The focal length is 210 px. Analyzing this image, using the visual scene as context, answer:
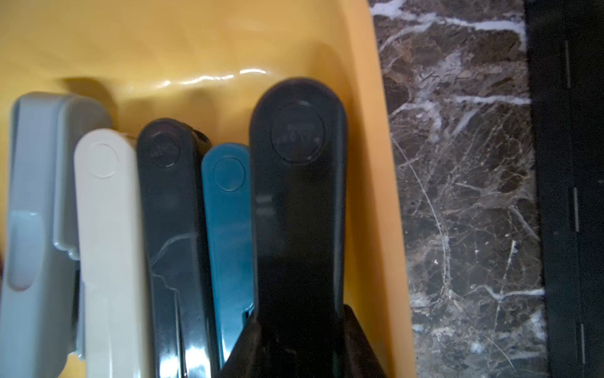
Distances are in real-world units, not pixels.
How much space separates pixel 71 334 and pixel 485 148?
0.863ft

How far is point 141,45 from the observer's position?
0.107m

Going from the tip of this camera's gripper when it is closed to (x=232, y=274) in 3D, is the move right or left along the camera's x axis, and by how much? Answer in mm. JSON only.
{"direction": "left", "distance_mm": 34}

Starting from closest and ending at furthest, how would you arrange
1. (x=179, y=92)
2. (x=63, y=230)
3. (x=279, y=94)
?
(x=279, y=94) < (x=63, y=230) < (x=179, y=92)

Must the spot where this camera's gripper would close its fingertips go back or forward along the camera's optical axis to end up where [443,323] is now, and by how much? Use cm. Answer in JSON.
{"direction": "forward", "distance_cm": 4.9}

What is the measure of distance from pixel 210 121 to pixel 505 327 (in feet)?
0.771

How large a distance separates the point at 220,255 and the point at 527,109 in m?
0.206

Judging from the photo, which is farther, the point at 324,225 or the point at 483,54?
the point at 483,54

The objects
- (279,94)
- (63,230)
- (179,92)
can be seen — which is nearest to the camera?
(279,94)

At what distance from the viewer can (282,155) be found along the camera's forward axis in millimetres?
70

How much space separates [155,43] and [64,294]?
128 millimetres

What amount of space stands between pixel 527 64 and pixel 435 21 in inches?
2.55

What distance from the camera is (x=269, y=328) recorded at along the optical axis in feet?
0.246

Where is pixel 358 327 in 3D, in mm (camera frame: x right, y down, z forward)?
(22, 45, 77)

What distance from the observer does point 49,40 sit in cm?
9.6

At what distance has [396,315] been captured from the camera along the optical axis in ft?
0.220

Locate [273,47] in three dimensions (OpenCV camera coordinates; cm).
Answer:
(-1.3, -7.1, 10.9)

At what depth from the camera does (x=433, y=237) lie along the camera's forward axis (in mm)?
141

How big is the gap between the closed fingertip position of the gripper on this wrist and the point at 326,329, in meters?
0.023

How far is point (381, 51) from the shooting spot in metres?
0.135

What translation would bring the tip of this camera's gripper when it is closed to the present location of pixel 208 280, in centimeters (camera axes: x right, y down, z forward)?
(-4.8, -0.9, 1.5)

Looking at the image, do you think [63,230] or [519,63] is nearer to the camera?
[63,230]

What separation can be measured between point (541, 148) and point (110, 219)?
25.5 centimetres

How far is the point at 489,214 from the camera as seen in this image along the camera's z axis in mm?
141

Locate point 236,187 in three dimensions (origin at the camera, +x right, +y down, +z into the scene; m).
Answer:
(-0.030, -0.003, 0.104)

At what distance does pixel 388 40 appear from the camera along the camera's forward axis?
0.441 feet
